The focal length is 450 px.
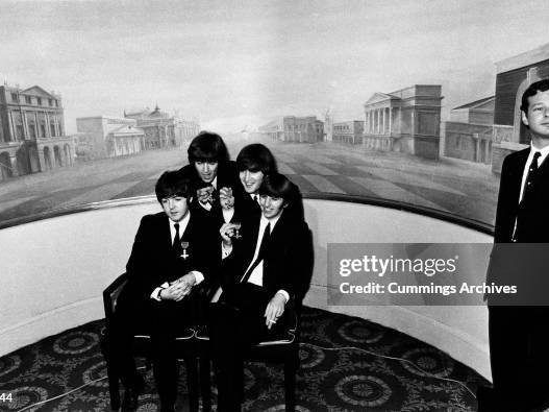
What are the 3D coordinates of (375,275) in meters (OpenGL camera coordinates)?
(0.91, -0.63, -4.08)

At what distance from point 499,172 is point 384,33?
56.0 inches

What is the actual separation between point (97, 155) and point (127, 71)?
79 cm

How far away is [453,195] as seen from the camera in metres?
3.36

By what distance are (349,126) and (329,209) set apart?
756mm

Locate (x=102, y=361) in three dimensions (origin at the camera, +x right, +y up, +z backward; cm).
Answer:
(-132, -119, -346)

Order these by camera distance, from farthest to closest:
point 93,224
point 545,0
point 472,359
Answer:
1. point 93,224
2. point 472,359
3. point 545,0

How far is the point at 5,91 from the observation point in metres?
3.38

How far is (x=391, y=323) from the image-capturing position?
393 centimetres

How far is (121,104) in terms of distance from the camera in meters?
3.91

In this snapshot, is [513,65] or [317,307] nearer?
[513,65]

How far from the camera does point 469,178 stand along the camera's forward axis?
10.6ft

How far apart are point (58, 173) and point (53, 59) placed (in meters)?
0.91

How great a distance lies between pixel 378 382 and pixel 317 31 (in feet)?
9.20

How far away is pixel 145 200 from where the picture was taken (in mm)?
4086

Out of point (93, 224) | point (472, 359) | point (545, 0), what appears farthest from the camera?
point (93, 224)

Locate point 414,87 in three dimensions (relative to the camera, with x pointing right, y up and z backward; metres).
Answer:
(1.08, 0.92, -3.50)

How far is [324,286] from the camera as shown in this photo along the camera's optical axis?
4.31 meters

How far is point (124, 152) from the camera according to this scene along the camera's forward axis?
422cm

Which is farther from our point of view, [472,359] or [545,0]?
[472,359]

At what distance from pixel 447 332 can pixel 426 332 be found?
0.21 meters

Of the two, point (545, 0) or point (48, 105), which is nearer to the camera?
point (545, 0)

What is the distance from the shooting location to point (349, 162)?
13.4 ft
